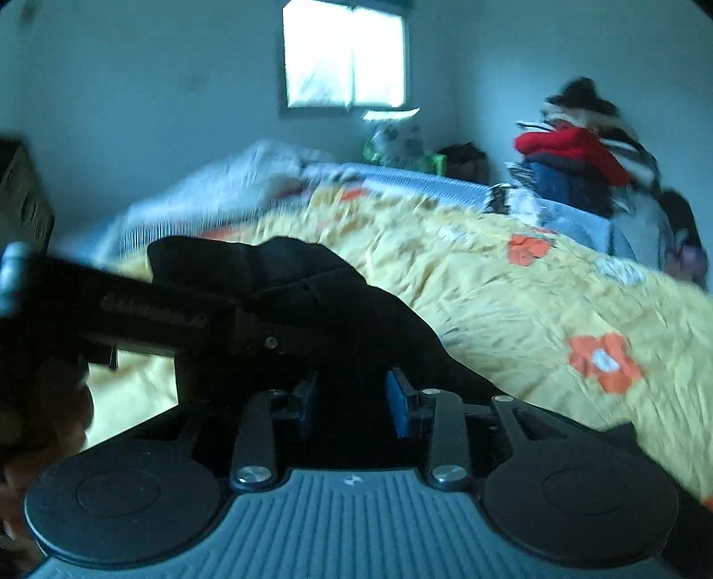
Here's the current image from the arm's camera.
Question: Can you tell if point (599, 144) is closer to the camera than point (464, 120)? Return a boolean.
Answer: true

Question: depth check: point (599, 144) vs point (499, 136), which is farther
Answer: point (499, 136)

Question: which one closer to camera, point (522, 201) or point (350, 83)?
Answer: point (522, 201)

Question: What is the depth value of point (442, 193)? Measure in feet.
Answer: 3.5 ft

